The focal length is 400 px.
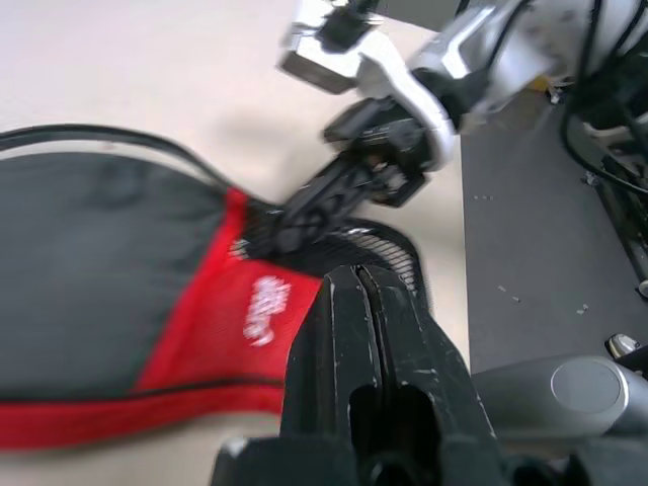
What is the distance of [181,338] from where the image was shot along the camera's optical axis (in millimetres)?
195

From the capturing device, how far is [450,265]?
27.3 cm

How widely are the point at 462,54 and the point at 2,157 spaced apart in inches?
11.25

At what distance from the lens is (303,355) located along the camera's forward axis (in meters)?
0.069

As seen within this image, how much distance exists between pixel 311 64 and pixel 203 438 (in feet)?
0.603

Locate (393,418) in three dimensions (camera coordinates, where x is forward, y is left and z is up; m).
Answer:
(0.061, -0.011, -0.027)

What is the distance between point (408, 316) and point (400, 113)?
157 mm

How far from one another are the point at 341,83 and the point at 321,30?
30 mm

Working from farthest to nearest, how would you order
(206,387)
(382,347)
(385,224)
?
(385,224) > (206,387) > (382,347)

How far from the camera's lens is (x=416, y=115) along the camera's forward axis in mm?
204

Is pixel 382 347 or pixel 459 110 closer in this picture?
pixel 382 347

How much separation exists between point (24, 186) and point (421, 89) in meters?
0.238

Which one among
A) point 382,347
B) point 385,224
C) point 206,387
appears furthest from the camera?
point 385,224

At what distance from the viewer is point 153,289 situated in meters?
0.213

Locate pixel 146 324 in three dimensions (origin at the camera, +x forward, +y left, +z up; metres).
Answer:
(0.199, 0.090, -0.041)

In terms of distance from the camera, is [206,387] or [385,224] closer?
[206,387]

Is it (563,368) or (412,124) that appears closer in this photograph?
(412,124)

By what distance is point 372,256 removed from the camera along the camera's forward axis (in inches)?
9.56

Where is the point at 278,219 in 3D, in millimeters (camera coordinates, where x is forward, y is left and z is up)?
(226, 26, 14)

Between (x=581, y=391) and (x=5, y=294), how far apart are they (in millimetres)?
401

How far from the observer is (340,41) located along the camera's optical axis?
0.628 feet

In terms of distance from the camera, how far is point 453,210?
0.311 meters

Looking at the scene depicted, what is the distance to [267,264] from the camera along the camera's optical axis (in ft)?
0.746
